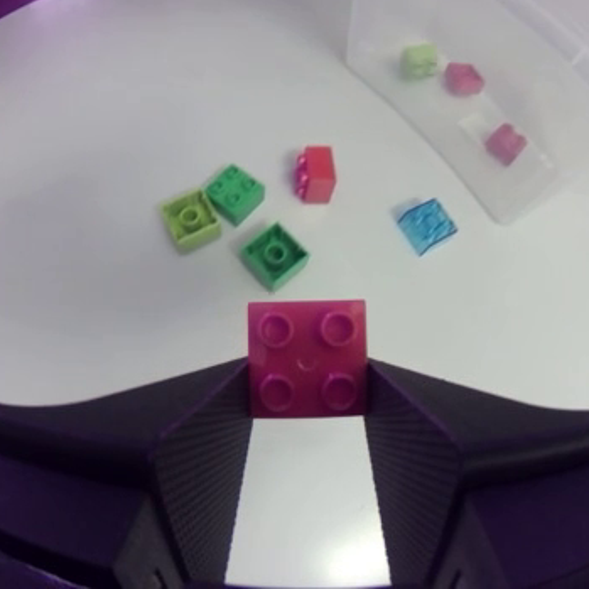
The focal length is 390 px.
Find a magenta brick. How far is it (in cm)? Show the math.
Location: (308, 348)
Edge pixels: (248, 360), (366, 357)
Size in pixels = √((366 - 248)² + (360 - 357)²) = 118 px
Physical size ≈ 3.1 cm
Depth = focal length × physical size / size in pixels = 390 × 3.1 / 118 = 10.2 cm
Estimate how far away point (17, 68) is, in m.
0.304
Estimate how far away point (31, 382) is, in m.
0.205
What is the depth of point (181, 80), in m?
0.316
